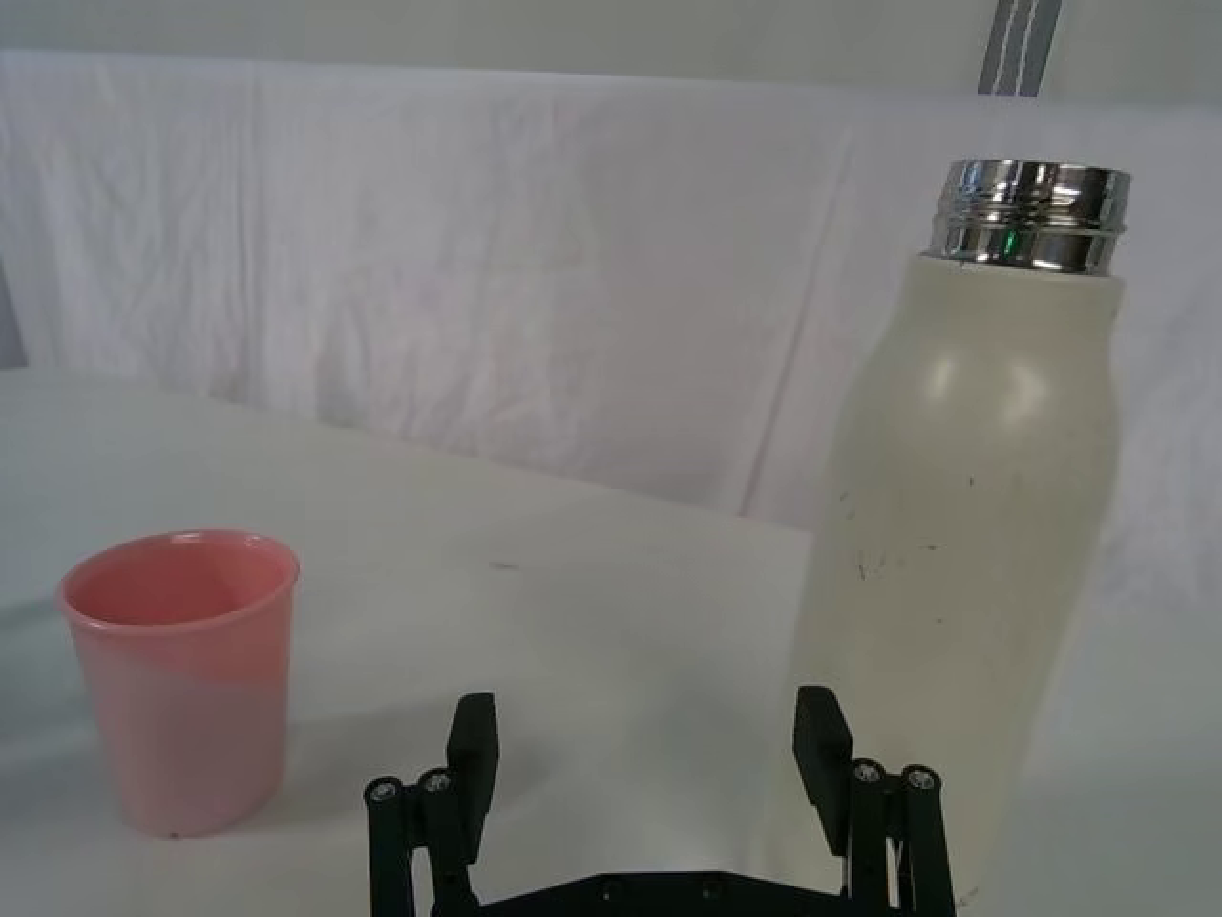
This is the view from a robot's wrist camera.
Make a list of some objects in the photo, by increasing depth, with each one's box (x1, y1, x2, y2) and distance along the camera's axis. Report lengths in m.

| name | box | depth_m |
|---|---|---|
| cream metal bottle | [756, 160, 1128, 902] | 0.164 |
| pink plastic cup | [57, 529, 298, 837] | 0.216 |
| white cloth | [0, 52, 1222, 531] | 0.603 |

